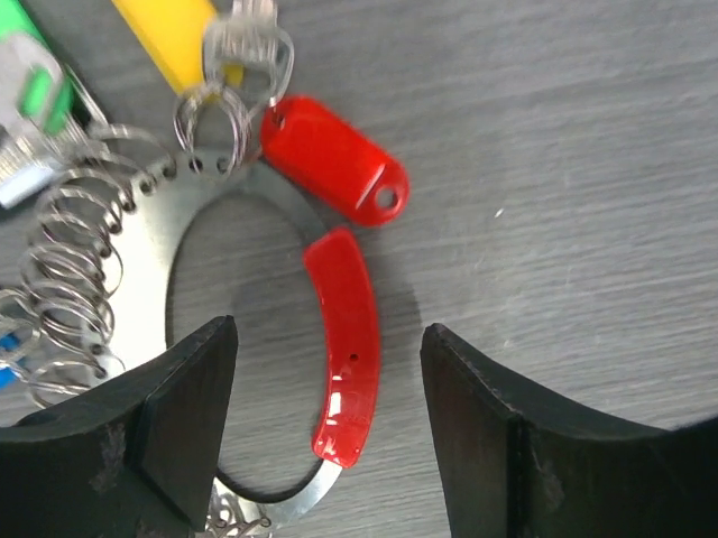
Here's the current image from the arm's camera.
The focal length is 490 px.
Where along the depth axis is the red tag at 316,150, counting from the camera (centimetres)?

13.5 centimetres

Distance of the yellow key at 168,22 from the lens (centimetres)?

12.5 centimetres

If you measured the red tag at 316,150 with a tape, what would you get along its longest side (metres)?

0.047 metres

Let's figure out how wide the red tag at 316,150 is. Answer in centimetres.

2.1 centimetres

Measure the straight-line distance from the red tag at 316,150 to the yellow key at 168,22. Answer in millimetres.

50 millimetres

